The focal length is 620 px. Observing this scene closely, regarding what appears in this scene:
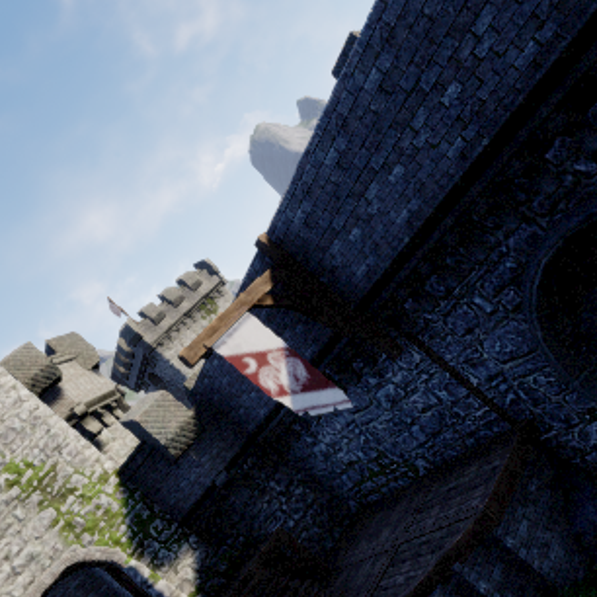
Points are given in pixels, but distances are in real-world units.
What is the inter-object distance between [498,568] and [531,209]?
7.17 metres

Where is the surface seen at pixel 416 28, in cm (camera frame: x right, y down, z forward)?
(174, -389, 876)

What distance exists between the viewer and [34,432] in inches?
814

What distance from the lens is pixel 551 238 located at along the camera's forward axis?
9898 millimetres

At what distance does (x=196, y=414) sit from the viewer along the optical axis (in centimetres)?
2113

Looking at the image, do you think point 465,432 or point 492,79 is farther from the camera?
point 465,432

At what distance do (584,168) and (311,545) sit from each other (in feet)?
51.9

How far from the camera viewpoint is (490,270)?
1132 centimetres

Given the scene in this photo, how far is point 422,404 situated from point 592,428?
412 cm

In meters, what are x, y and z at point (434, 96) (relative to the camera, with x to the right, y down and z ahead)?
(2.11, -3.08, 9.27)

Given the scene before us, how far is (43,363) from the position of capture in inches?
1001

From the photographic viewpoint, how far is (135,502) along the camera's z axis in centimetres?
2052

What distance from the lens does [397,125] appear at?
1001 centimetres

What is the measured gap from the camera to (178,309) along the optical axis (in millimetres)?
59935

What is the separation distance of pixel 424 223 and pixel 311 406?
161 inches

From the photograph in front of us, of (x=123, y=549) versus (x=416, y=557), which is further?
(x=123, y=549)

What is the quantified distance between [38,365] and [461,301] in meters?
18.8

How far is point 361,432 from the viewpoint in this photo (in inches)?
698

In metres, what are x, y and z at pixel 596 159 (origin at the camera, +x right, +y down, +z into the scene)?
(4.44, -2.07, 8.82)

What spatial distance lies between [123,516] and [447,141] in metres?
16.1

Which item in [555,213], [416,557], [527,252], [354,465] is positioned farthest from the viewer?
[354,465]

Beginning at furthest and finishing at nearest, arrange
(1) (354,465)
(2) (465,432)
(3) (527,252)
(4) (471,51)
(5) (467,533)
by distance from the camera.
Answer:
(1) (354,465)
(2) (465,432)
(5) (467,533)
(3) (527,252)
(4) (471,51)
